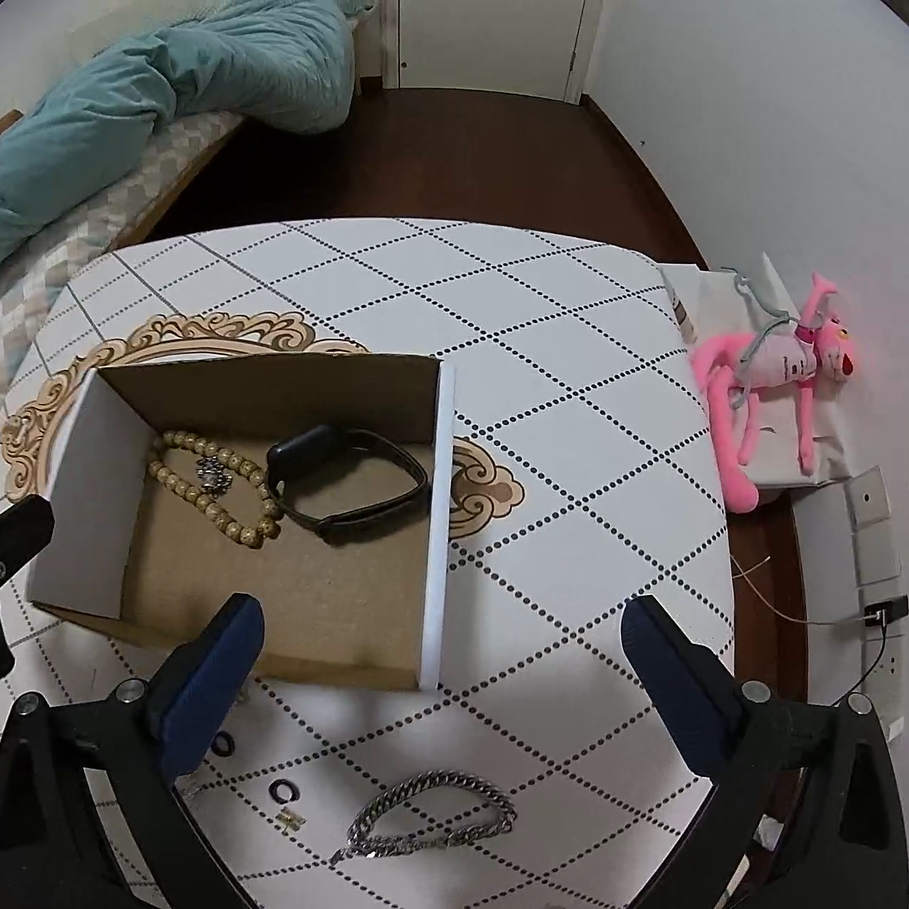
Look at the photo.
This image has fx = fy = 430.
Can you estimate how wide the black smartwatch actually is?
[A] 51 millimetres [B] 262 millimetres [C] 152 millimetres [D] 88 millimetres
A
how big is the black smartwatch lengthwise
[A] 48 millimetres [B] 21 millimetres [C] 73 millimetres [D] 31 millimetres
C
